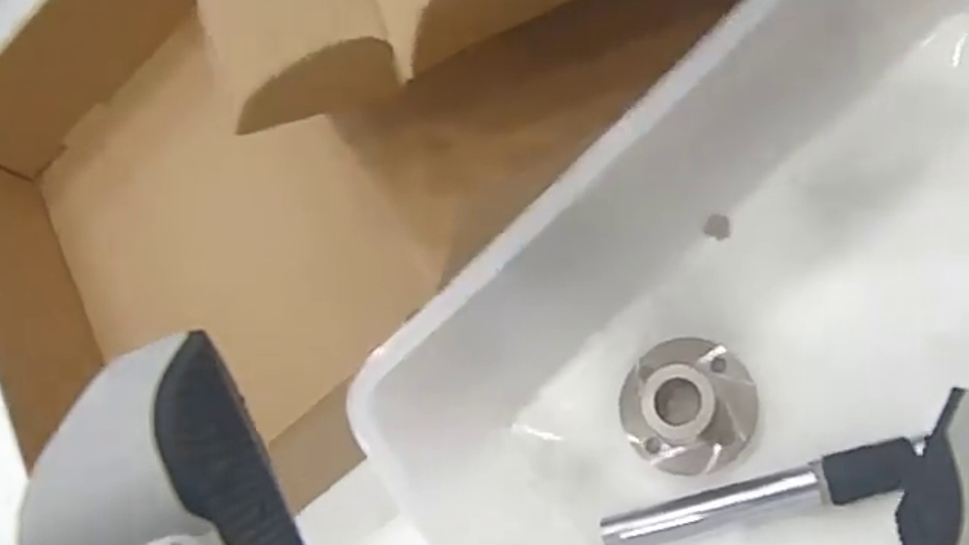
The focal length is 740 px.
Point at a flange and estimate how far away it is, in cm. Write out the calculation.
Location: (690, 416)
Opposite edges: (659, 343), (717, 469)
Size in pixels = sqrt((717 - 659)^2 + (469 - 343)^2) = 139 px
Real size ≈ 5.6 cm
Distance = focal length * real size / size in pixels = 740 * 5.6 / 139 = 29.8 cm
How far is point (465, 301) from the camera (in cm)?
26.4
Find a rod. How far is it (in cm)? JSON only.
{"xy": [725, 504], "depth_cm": 29.0}
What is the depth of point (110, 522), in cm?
8.4
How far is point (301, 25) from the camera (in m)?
0.262
